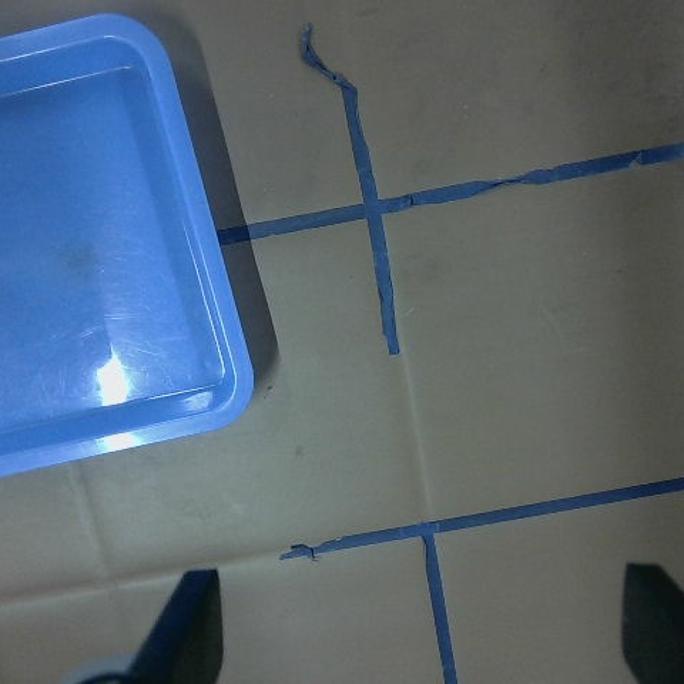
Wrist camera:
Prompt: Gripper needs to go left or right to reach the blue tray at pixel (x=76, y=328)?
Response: Left.

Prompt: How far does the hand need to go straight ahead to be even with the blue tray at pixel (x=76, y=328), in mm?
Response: About 303 mm.

